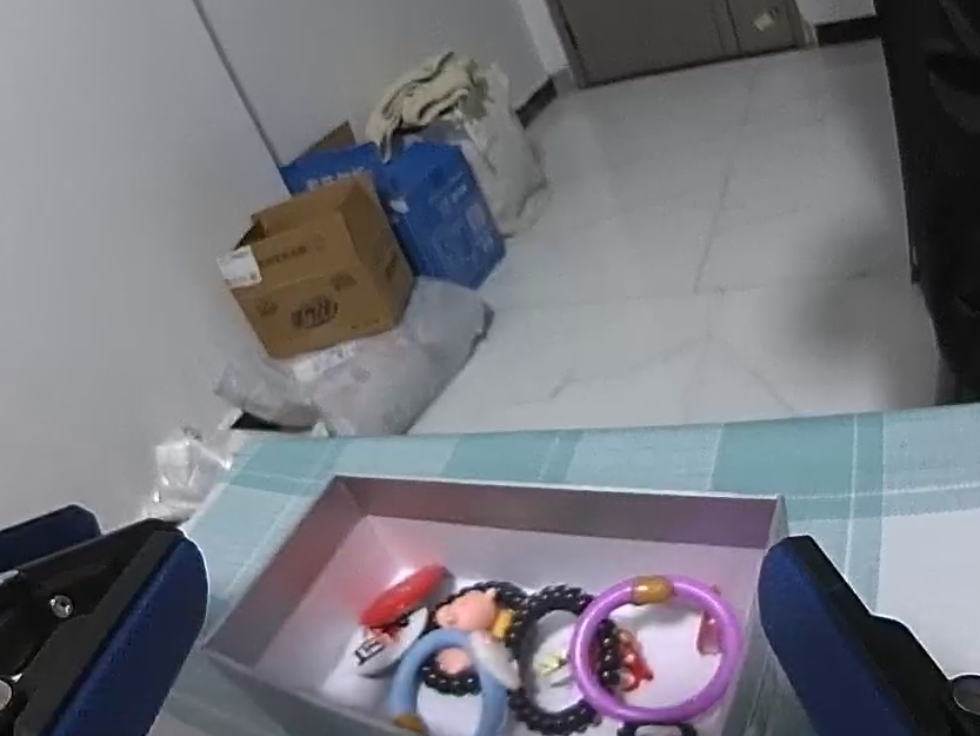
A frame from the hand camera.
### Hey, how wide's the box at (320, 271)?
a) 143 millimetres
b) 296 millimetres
b)

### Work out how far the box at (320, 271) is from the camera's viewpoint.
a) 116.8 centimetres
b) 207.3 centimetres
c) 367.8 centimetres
a)

